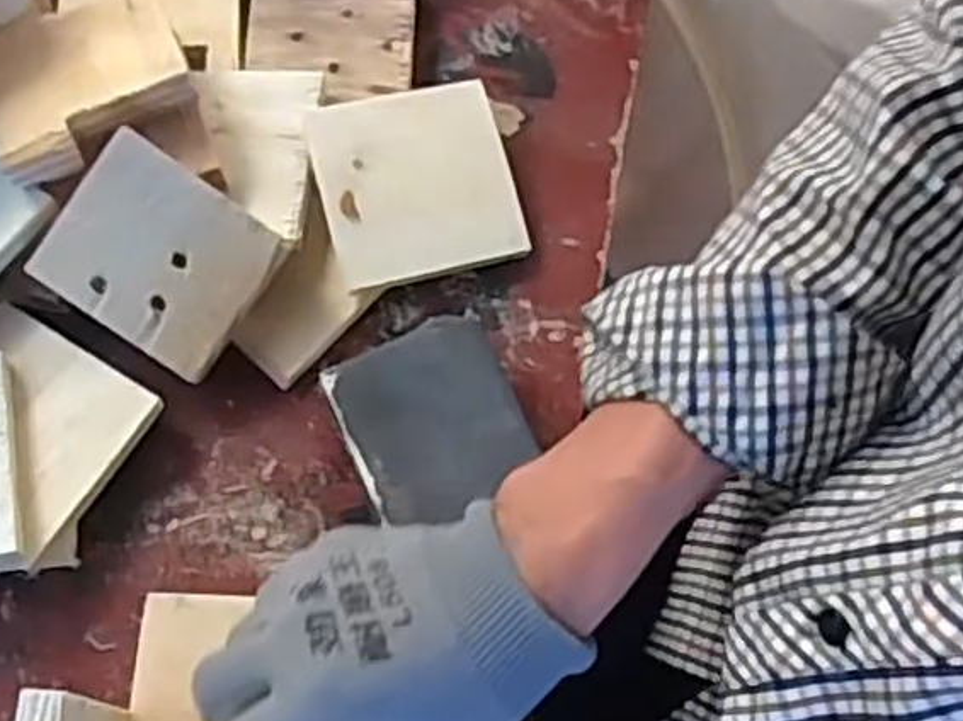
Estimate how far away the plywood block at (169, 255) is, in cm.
49.2
